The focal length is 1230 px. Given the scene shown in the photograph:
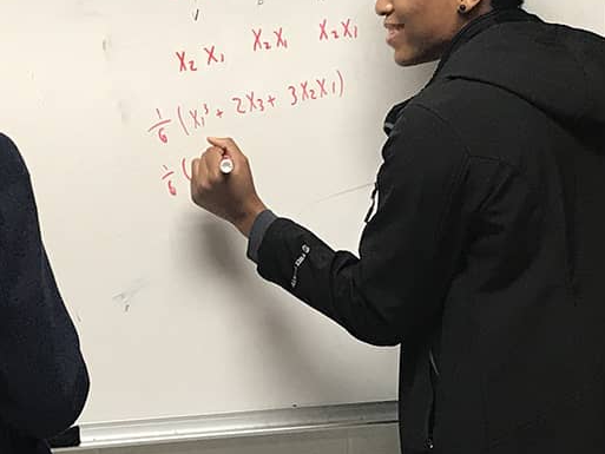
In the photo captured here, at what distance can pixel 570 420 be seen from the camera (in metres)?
1.63

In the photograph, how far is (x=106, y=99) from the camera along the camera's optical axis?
73.2 inches

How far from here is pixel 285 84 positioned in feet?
6.31

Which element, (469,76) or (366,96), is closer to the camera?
(469,76)

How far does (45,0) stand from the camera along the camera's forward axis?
1.83 m

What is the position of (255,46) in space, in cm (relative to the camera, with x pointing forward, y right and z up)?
(191, -7, 28)

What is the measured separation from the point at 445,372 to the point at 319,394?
382 millimetres

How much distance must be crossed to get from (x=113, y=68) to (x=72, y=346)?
60cm

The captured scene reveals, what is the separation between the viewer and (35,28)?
1826mm

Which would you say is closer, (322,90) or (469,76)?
(469,76)

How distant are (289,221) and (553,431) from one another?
47 centimetres

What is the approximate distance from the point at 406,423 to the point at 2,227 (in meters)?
0.66

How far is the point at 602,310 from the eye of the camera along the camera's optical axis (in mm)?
1646

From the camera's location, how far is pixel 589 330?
64.5 inches

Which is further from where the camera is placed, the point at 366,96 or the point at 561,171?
the point at 366,96

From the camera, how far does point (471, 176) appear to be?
1574 millimetres

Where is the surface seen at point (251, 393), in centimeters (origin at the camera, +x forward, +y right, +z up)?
(195, -8, -26)

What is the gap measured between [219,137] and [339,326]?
36 cm

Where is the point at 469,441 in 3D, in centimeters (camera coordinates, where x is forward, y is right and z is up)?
(162, 22, -28)

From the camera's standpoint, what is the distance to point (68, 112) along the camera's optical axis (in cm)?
185

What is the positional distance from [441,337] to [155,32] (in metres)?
0.64
